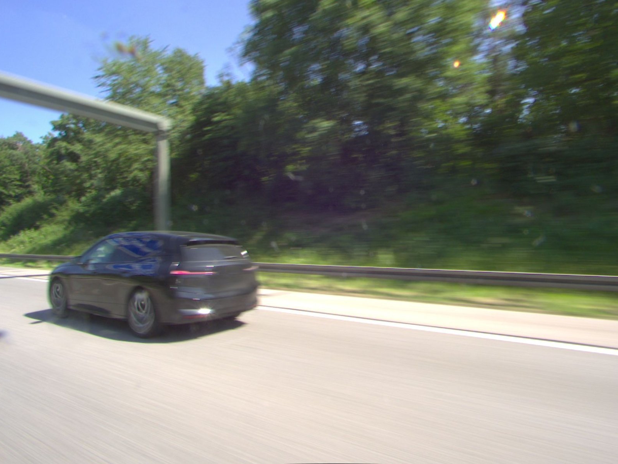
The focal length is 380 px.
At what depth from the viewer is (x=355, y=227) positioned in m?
18.4

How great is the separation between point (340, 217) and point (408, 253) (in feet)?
20.3

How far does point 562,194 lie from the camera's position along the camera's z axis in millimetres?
13826

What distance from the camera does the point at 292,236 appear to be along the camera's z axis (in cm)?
1994

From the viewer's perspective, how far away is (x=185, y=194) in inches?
1188

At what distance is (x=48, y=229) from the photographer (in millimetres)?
38091

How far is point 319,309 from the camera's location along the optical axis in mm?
8618

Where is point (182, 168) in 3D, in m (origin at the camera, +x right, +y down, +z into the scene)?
(-10.30, -5.00, 31.90)

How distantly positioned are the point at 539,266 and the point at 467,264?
209cm

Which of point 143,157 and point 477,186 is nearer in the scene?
point 477,186

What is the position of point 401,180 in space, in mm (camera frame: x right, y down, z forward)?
(4948, -2623, 20012)

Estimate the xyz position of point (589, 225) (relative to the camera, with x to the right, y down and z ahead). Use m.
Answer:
(9.23, -0.20, 11.91)

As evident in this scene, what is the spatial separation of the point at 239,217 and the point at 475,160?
14.0m

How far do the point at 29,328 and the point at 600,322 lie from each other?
1056 centimetres

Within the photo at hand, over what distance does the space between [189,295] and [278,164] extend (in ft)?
70.3

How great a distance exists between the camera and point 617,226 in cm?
1149

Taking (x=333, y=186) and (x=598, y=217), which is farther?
(x=333, y=186)

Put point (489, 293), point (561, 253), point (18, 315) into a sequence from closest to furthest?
point (18, 315)
point (489, 293)
point (561, 253)

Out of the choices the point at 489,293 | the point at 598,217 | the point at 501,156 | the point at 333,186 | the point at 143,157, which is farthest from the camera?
the point at 143,157

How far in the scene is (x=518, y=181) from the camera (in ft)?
52.0

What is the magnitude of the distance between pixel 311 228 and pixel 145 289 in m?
14.4

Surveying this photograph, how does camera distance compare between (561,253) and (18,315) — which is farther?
(561,253)

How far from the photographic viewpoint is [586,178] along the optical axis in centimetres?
1400
